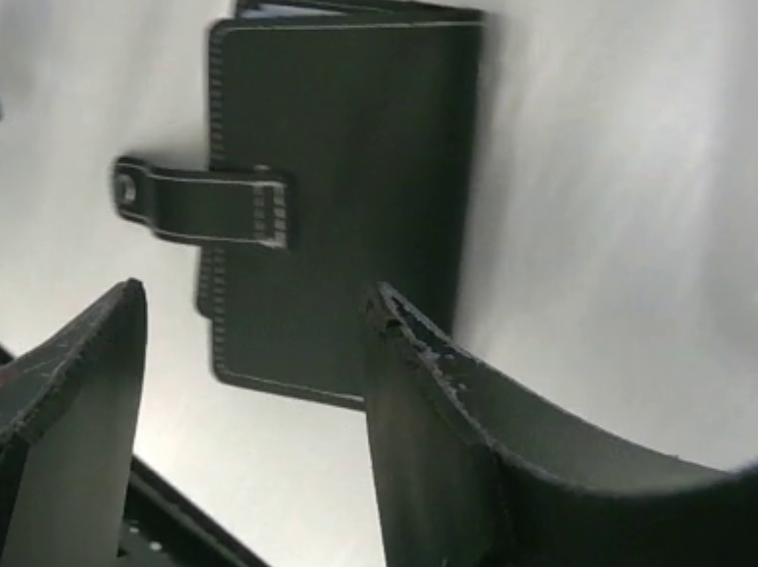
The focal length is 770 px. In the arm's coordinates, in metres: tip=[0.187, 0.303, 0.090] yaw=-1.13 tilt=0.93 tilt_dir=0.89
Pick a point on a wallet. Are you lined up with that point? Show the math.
Wallet: at (331, 191)
Spot straight below the gripper: (368, 258)
Gap right in the image ≈ -0.011 m
Gap up in the image ≈ 0.017 m
Image right, in the arm's axes = (cos(yaw), sin(yaw)) = (cos(-1.13), sin(-1.13)) = (0.427, -0.904)
Image up, in the arm's axes = (-sin(yaw), cos(yaw)) = (0.904, 0.427)
Move = gap right × image right + gap up × image up = -0.011 × (0.427, -0.904) + 0.017 × (0.904, 0.427) = (0.011, 0.017) m
New position = tip + move = (0.187, 0.303) + (0.011, 0.017) = (0.198, 0.320) m
Distance to move = √(0.011² + 0.017²) = 0.02025 m
Lined up (within 0.02 m)? 0.02025 ≥ 0.02, so no
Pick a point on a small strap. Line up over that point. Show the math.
Small strap: at (195, 207)
Spot straight below the gripper: (368, 258)
Gap right in the image ≈ -0.053 m
Gap up in the image ≈ 0.010 m
Image right, in the arm's axes = (cos(yaw), sin(yaw)) = (cos(-1.13), sin(-1.13)) = (0.427, -0.904)
Image up, in the arm's axes = (-sin(yaw), cos(yaw)) = (0.904, 0.427)
Move = gap right × image right + gap up × image up = -0.053 × (0.427, -0.904) + 0.010 × (0.904, 0.427) = (-0.014, 0.052) m
New position = tip + move = (0.187, 0.303) + (-0.014, 0.052) = (0.173, 0.355) m
Distance to move = √((-0.014)² + 0.052²) = 0.054 m
Lined up to begin with (within 0.02 m)? 0.054 ≥ 0.02, so no
